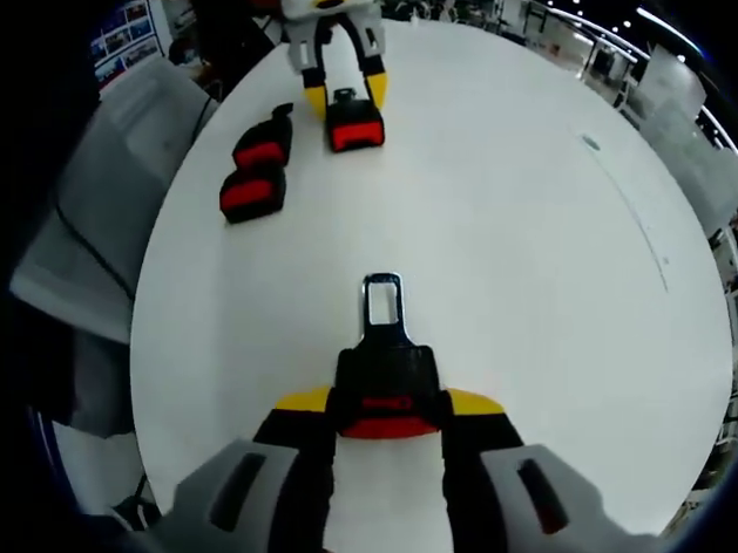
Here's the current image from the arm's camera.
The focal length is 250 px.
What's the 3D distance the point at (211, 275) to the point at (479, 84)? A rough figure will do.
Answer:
18 inches
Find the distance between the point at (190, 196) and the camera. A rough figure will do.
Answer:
8 inches
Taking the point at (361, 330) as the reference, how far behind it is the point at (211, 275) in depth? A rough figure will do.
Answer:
1 inch
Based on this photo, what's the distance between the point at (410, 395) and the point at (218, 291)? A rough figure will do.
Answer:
6 inches
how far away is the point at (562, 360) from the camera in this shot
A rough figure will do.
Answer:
5 inches
